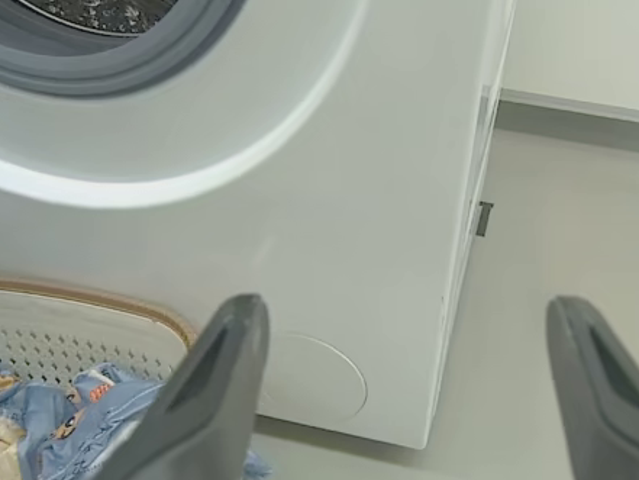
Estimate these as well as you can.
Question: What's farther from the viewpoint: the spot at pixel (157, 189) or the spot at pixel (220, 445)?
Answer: the spot at pixel (157, 189)

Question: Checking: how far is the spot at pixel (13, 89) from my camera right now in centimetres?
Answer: around 51.3 cm

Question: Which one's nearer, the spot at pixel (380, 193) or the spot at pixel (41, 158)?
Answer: the spot at pixel (380, 193)

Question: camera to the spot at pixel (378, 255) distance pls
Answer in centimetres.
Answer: around 47.9 cm

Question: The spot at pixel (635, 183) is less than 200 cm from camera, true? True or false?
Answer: true

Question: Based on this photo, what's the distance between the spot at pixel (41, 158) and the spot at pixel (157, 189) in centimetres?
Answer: around 9.3 cm

